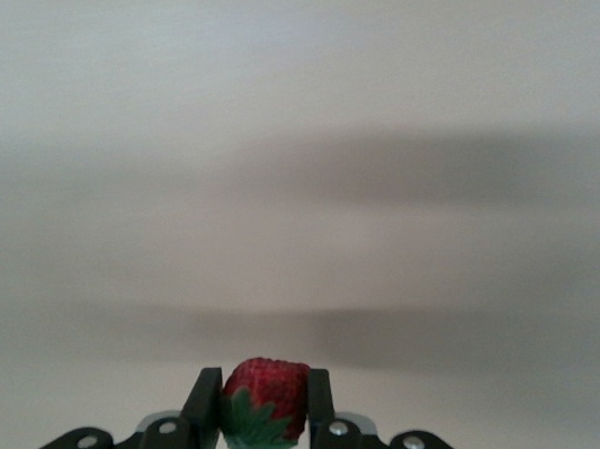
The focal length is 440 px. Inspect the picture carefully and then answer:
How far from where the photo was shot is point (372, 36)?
0.571ft

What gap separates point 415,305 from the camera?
20.7cm

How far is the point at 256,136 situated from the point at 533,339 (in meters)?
0.16

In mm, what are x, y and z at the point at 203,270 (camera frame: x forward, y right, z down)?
(209, -47, 22)

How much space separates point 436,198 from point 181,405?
0.562 feet

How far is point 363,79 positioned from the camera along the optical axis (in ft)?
0.59

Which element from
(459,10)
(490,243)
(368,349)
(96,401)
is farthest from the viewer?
(96,401)

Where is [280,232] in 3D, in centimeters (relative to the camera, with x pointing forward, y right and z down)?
(20.1, -0.9, 0.4)

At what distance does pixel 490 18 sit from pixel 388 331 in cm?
14.1

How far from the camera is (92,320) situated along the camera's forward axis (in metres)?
0.22

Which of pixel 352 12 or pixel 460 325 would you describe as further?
pixel 460 325

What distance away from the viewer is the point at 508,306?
0.667 ft

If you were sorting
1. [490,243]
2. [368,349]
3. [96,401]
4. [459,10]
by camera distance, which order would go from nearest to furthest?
[459,10] < [490,243] < [368,349] < [96,401]

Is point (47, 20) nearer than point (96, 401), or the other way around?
point (47, 20)

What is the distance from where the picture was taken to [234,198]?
0.20 metres

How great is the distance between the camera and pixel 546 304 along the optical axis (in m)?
0.20

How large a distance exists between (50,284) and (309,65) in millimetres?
166

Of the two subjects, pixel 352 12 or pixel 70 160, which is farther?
pixel 70 160

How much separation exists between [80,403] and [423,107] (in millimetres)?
236

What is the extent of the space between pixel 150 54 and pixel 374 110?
0.10 metres

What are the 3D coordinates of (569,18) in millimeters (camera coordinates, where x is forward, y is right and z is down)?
(167, 102, -78)

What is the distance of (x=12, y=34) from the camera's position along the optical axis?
0.18 metres

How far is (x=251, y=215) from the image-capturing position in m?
0.20
